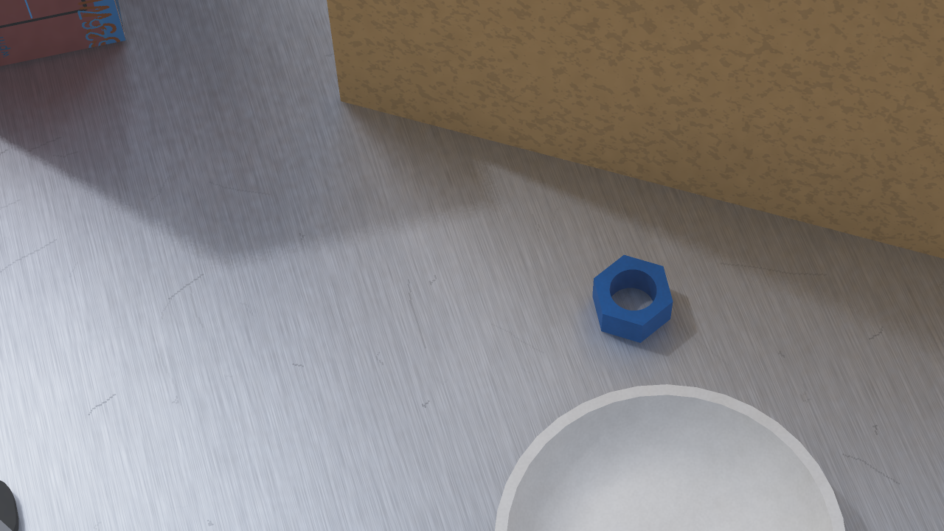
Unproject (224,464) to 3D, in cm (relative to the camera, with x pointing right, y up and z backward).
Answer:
(-6.5, -5.2, -50.7)

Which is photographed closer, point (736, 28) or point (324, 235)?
point (736, 28)

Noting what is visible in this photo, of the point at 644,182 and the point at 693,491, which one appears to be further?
the point at 644,182

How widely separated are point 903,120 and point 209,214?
0.633ft

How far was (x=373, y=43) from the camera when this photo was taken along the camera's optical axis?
0.533m

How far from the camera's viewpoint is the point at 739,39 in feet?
1.575

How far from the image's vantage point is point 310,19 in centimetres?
57.9

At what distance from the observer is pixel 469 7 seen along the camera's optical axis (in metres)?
0.504

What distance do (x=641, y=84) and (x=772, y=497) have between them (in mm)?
113

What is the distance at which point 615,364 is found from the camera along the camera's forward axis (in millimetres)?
519

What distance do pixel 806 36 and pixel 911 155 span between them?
50 mm

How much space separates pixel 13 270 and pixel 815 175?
0.222 metres

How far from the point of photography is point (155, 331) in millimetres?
527

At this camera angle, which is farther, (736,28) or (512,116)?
(512,116)

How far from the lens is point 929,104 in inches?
18.81

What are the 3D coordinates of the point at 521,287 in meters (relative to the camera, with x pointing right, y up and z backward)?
(0.013, -0.006, -0.532)

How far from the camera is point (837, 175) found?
516 millimetres

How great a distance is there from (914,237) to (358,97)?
16.2 centimetres

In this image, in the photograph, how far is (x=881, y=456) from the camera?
505 mm

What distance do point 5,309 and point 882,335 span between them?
0.239 meters

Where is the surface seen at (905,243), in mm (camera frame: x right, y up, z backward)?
(119, 6, -533)
